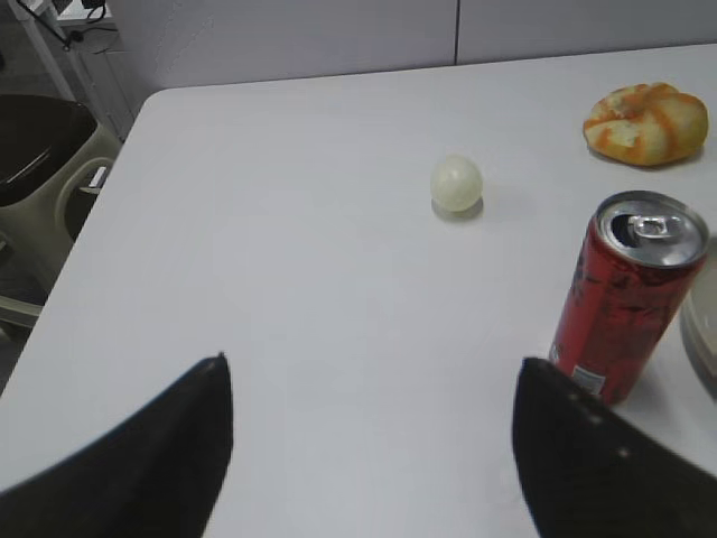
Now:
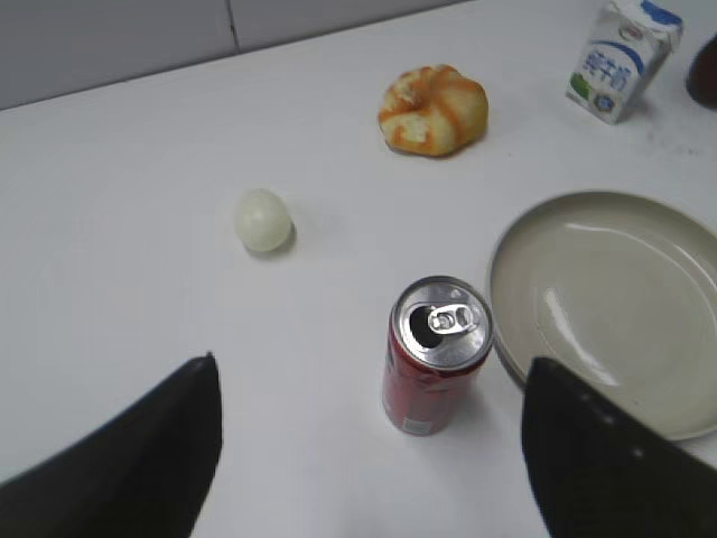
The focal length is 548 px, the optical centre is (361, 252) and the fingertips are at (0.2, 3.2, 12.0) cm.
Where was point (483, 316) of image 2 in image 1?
[695, 234]
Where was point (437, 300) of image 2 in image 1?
[645, 213]
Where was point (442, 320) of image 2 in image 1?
[648, 228]
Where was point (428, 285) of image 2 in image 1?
[636, 200]
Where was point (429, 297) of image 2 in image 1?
[636, 209]
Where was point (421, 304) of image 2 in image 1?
[627, 212]
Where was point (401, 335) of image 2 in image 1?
[602, 232]
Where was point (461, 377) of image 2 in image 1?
[664, 286]
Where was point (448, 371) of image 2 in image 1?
[652, 270]
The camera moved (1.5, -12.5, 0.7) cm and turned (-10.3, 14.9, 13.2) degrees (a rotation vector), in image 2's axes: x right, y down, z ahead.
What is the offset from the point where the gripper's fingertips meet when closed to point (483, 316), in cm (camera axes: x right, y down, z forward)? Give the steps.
Same point in image 1: (695, 234)
Lens distortion: small
Corrected for the turn = (695, 234) rotated by (10.3, -14.9, -13.2) degrees = (509, 86)
Shift in y = 86 - 316 = -230 px
Pixels from centre = 86 - 252 = -166 px
Depth = (focal length · move down - pixels from centre · move ahead) / shift = (548 · (-12.5) - (-166) · 0.7) / (-230) = (-6850 - (-116.2)) / (-230) = -6733.8 / (-230) = 29.3 cm
Right of the camera = (x - centre x) · depth / focal length = (483 - 361) · 29.3 / 548 = 6.5 cm
Down from the camera = (y - centre y) · depth / focal length = (316 - 252) · 29.3 / 548 = 3.4 cm
Offset = (right, down, depth) - fingertips = (6.5, 3.4, 29.3) - (0.2, 3.2, 12.0) = (6.3, 0.2, 17.3) cm
Is that point where the fingertips would close? no
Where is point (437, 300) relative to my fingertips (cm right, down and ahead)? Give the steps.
Same point in image 1: (645, 213)
Lens distortion: small
Corrected for the turn = (645, 213) rotated by (10.3, -14.9, -13.2) degrees = (464, 75)
Shift in y = 75 - 300 = -225 px
Pixels from centre = 75 - 252 = -177 px
Depth = (focal length · move down - pixels from centre · move ahead) / shift = (548 · (-12.5) - (-177) · 0.7) / (-225) = (-6850 - (-123.9)) / (-225) = -6726.1 / (-225) = 29.9 cm
Right of the camera = (x - centre x) · depth / focal length = (437 - 361) · 29.9 / 548 = 4.1 cm
Down from the camera = (y - centre y) · depth / focal length = (300 - 252) · 29.9 / 548 = 2.6 cm
Offset = (right, down, depth) - fingertips = (4.1, 2.6, 29.9) - (0.2, 3.2, 12.0) = (3.9, -0.6, 17.9) cm
Is that point where the fingertips would close? no
